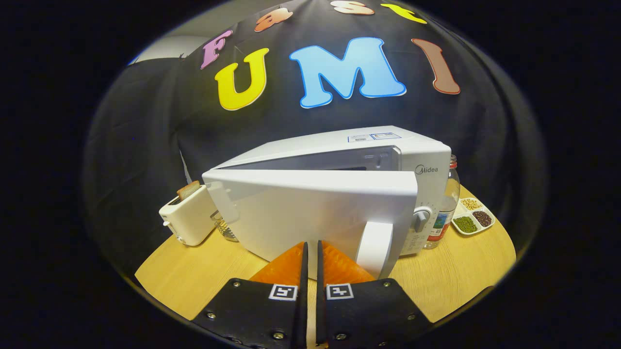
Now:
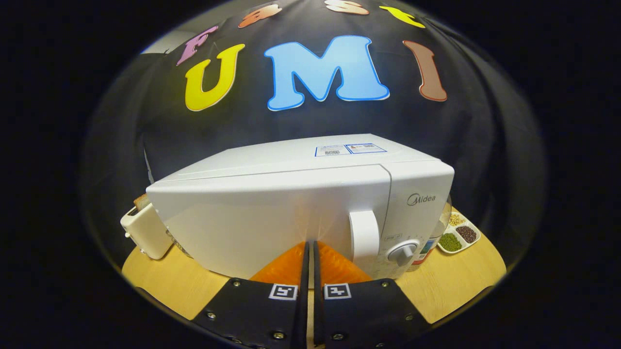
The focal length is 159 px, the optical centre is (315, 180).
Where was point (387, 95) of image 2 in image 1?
[404, 91]
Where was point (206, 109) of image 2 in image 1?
[242, 108]
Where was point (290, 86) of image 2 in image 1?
[319, 86]
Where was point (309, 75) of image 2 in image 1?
[334, 76]
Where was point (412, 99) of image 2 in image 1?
[427, 94]
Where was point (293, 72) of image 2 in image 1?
[319, 74]
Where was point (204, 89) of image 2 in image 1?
[238, 90]
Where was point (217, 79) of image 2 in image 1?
[249, 81]
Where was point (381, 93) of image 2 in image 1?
[398, 90]
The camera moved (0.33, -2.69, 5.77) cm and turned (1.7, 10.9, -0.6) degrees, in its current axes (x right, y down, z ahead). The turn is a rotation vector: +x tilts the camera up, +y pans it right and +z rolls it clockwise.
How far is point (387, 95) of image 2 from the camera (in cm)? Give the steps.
In image 1: (404, 91)
Lens distortion: too large to triangulate
Estimated depth ≈ 34.9 cm
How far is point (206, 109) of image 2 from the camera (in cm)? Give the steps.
In image 1: (242, 108)
Lens distortion: too large to triangulate
Estimated depth ≈ 41.1 cm
